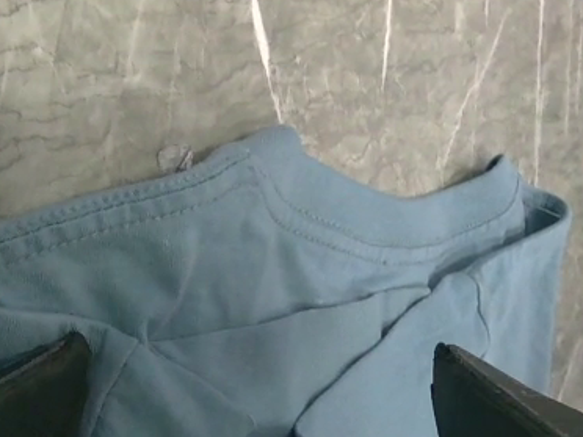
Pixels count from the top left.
Where in the image can you see the teal shirt? (x=249, y=262)
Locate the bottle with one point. Not in frame.
what depth is pixel (x=182, y=144) at
(Unit: centimeters) 17.9
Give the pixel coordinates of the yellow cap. No yellow cap visible.
